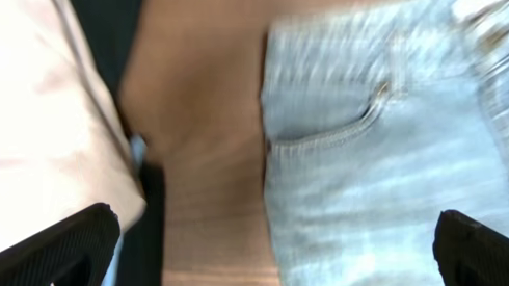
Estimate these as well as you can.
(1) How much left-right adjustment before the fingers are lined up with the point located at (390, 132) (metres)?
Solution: right 0.098 meters
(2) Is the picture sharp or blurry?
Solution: The picture is rather blurry, with little fine detail visible.
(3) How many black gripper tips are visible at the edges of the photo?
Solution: Two black gripper tips are visible.
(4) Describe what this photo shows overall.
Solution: A piece of light blue denim clothing lies on a brown surface, filling much of the right side. Pale cloth-like material and a dark strip are on the left. Two black gripper tips poke in at the lower corners.
